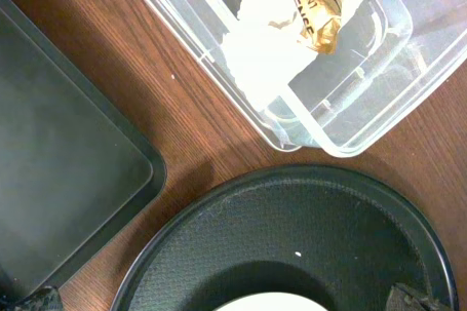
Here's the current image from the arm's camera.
<question>If this photo were flipped vertically, would the gold-brown wrapper appear on the right or left side of the gripper?</question>
<answer>right</answer>
<question>I want to add a text label beside the gold-brown wrapper on its side away from the gripper. Should it go to the right or left of the gold-brown wrapper?</question>
<answer>right</answer>
